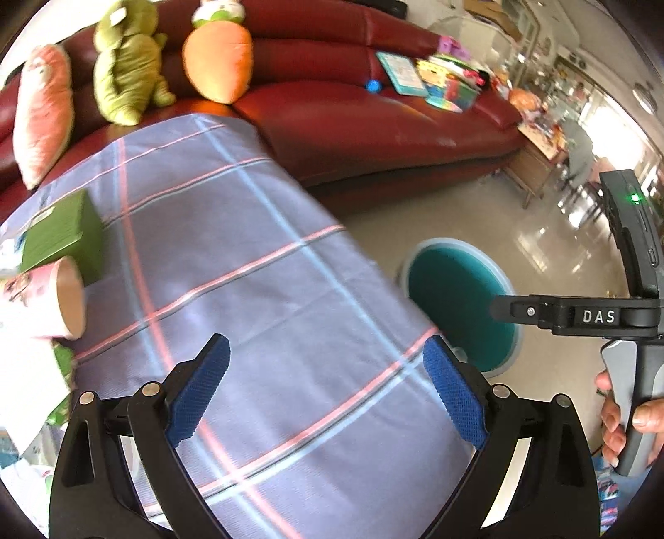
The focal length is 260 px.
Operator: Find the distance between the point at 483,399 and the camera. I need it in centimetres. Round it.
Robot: Maybe 6 centimetres.
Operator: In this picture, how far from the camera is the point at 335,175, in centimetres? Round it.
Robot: The depth is 62 centimetres.
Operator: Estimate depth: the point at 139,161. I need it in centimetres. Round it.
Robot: Its depth is about 30 centimetres.
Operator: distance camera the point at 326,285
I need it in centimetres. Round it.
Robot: Looks like 23 centimetres.
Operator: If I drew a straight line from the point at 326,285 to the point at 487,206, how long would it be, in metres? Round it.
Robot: Roughly 1.47 metres in a straight line.
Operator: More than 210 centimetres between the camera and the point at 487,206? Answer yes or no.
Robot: No
